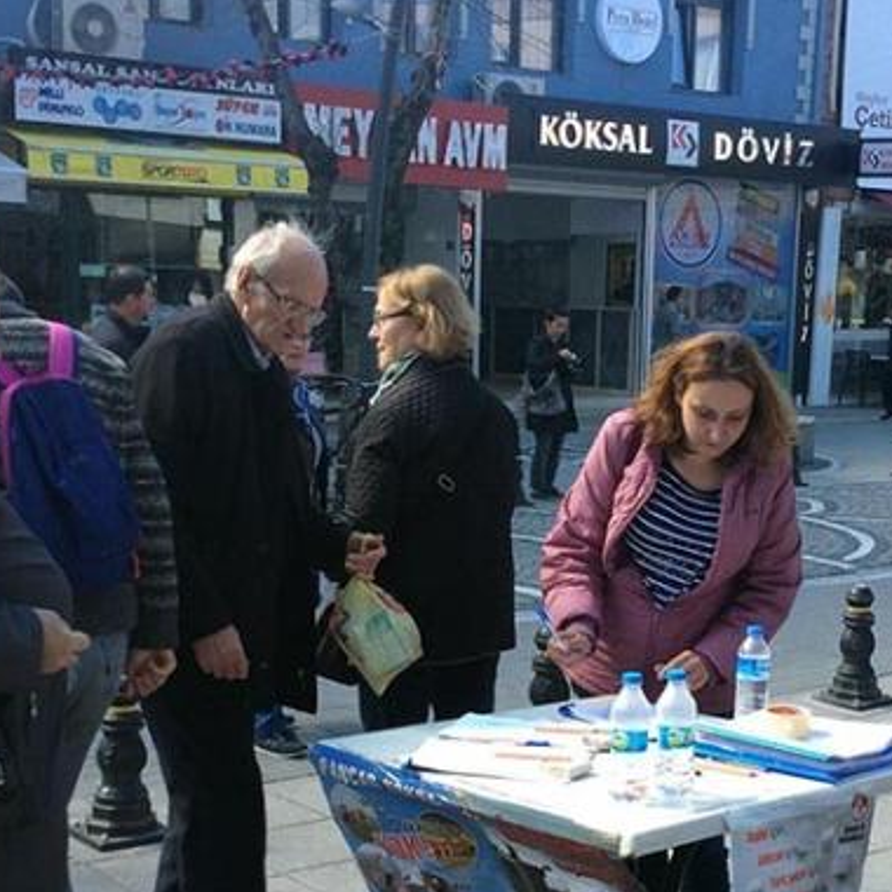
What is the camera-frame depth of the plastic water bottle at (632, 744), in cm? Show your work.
Edges: (633, 671), (624, 800)
True size across the view ≈ 28.3 cm
Size in the image = √((633 - 624)² + (800 - 671)²) = 129 px
Focal length ≈ 1700 px
Depth = focal length × true size / size in the image = 1700 × 28.3 / 129 = 372.9 cm
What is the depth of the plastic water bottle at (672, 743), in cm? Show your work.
Edges: (678, 665), (671, 804)
True size across the view ≈ 29.9 cm
Size in the image = √((678 - 671)² + (804 - 665)²) = 139 px
Depth = focal length × true size / size in the image = 1700 × 29.9 / 139 = 365.7 cm
